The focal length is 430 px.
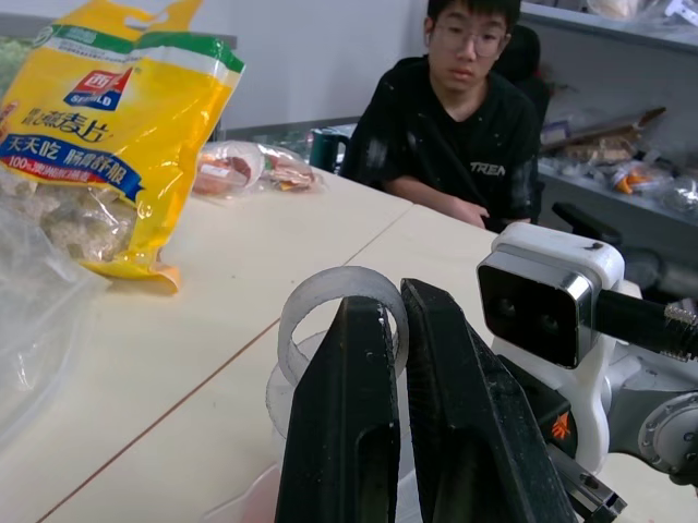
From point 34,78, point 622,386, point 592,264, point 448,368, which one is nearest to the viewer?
point 448,368

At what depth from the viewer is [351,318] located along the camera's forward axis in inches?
3.10

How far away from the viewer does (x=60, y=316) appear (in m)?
0.342

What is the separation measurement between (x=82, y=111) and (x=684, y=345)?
47.4 cm

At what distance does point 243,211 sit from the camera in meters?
0.599

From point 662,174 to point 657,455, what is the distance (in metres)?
1.467

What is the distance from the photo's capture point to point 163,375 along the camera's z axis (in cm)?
33.1

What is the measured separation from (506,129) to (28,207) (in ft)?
3.026

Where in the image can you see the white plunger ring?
[326,296]

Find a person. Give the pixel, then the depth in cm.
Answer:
[469,121], 97.2 cm

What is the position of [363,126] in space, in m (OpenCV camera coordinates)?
(0.042, -0.335, 1.048)

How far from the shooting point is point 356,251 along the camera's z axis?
57.3 centimetres

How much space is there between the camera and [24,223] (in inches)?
12.66

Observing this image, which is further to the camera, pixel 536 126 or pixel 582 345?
pixel 536 126

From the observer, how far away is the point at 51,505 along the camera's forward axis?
0.239 metres

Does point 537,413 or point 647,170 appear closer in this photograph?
point 537,413

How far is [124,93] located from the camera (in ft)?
1.358

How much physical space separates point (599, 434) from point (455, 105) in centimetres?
91.6

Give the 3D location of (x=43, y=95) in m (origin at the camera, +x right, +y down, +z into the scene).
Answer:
(-0.293, -0.164, 0.412)
